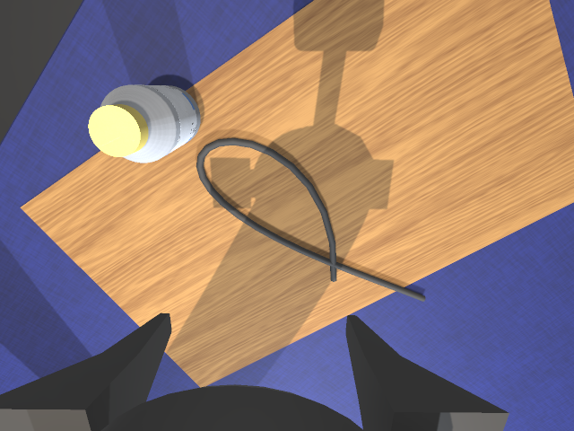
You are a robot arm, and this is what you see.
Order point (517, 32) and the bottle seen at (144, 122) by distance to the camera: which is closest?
bottle seen at (144, 122)
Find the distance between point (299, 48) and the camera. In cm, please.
27.6
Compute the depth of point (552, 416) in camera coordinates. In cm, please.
46.1
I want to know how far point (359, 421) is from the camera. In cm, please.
45.4
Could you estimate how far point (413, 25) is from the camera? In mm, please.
272
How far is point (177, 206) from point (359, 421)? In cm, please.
39.0
